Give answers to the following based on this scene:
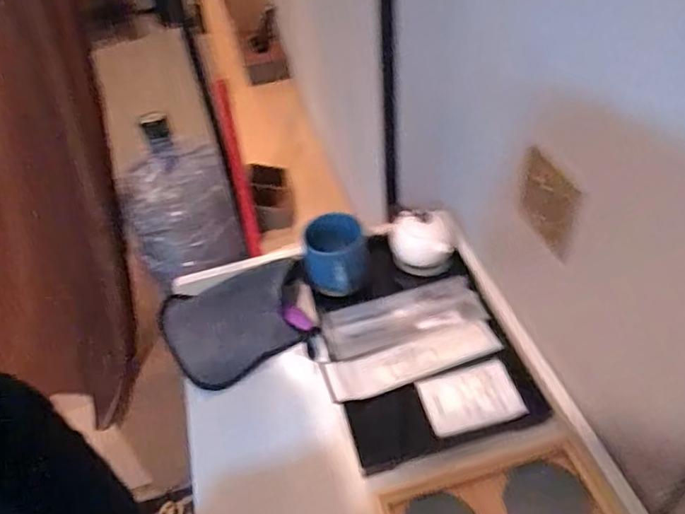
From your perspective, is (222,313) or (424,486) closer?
(424,486)

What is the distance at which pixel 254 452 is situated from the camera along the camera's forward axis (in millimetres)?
580

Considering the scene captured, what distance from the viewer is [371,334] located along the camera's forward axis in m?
0.648

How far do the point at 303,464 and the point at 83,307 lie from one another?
22.57 inches

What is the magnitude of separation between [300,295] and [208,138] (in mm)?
347

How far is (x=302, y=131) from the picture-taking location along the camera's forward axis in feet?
3.732

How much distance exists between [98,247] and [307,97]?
1.630 ft

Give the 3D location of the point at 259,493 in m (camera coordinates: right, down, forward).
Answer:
(-0.081, 0.232, 0.552)

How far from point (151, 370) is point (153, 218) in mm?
319

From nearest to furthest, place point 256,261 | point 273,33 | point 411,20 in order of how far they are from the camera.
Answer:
point 411,20, point 256,261, point 273,33

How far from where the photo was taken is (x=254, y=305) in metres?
0.706

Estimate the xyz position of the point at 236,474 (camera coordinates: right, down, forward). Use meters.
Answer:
(-0.107, 0.219, 0.569)

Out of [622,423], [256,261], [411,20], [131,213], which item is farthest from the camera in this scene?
[131,213]

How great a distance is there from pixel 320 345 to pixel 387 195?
256 mm

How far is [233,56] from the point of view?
4.206 ft

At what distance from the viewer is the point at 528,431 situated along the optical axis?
56.4 centimetres

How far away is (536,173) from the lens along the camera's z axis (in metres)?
0.502

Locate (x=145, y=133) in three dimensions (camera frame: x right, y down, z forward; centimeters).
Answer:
(-30.7, -19.2, 87.6)

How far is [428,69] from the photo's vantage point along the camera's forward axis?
69.9 cm

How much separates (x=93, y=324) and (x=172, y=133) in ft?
1.200

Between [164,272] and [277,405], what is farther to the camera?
[164,272]

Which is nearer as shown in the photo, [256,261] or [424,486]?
[424,486]

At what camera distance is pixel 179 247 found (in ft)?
3.013
